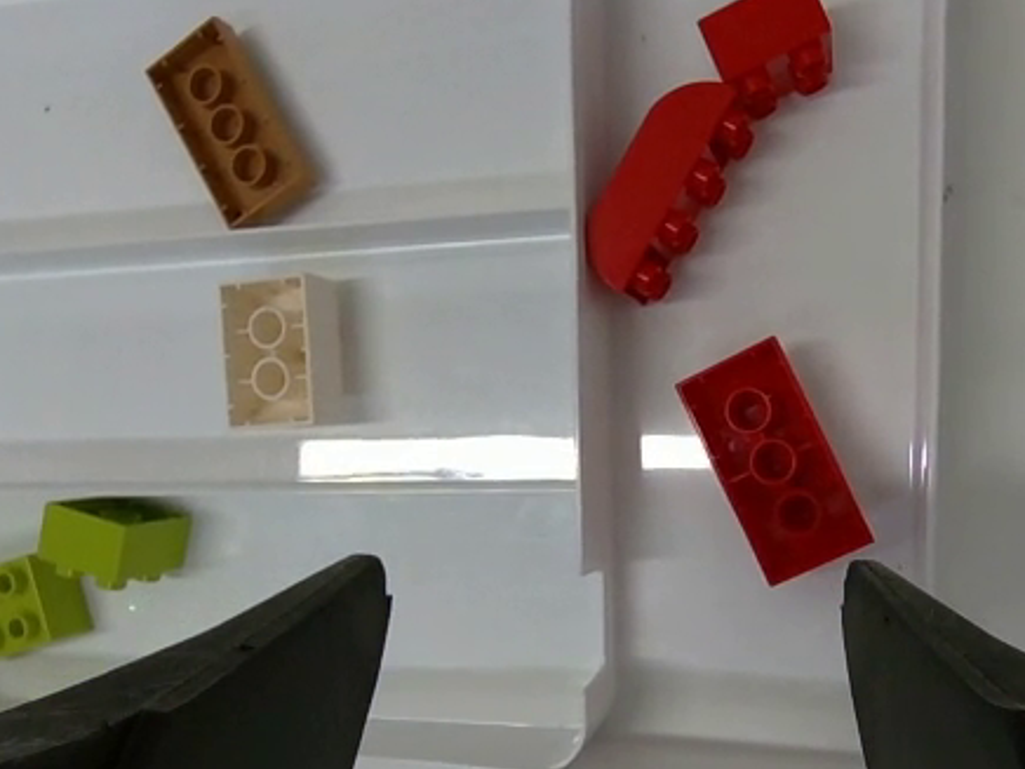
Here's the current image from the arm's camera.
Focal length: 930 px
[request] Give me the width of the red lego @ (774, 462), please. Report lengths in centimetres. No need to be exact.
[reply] About 3 cm.
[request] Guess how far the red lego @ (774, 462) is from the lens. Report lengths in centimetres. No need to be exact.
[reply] About 26 cm.
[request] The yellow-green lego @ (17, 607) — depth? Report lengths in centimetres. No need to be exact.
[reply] About 32 cm.
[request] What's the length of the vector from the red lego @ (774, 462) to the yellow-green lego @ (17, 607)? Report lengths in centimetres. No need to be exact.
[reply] About 27 cm.
